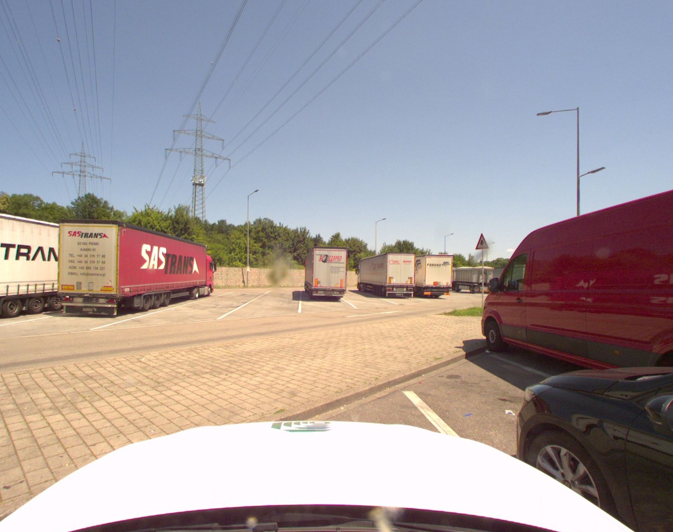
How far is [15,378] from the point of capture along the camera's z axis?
470 centimetres

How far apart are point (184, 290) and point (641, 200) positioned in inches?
932

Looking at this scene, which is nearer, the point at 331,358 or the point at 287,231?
the point at 331,358

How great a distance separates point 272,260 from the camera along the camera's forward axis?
180 feet

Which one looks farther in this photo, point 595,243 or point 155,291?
point 155,291

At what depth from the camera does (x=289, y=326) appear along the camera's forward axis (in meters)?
12.2

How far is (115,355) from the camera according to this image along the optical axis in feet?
22.5

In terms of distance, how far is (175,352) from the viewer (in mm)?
6714

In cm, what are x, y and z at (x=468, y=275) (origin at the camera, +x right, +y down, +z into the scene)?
(1666, 128, 4937)

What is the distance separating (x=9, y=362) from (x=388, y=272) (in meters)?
28.6

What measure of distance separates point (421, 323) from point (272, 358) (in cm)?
737

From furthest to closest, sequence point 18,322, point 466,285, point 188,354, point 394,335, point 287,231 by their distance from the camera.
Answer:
1. point 287,231
2. point 466,285
3. point 18,322
4. point 394,335
5. point 188,354

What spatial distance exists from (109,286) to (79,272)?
133cm

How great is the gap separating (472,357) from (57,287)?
17857 millimetres

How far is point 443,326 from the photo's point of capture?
38.4 ft

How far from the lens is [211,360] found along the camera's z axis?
620 centimetres

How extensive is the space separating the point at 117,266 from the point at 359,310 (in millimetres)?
12425

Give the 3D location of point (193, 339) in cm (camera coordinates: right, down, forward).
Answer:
(-385, 192, 921)

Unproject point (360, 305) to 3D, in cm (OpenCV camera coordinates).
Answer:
(143, 263, 2427)

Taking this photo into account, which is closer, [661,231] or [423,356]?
[661,231]

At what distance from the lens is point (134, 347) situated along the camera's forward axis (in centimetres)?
784

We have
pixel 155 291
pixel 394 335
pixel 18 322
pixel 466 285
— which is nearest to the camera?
pixel 394 335

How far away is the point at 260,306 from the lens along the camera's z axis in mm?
21457
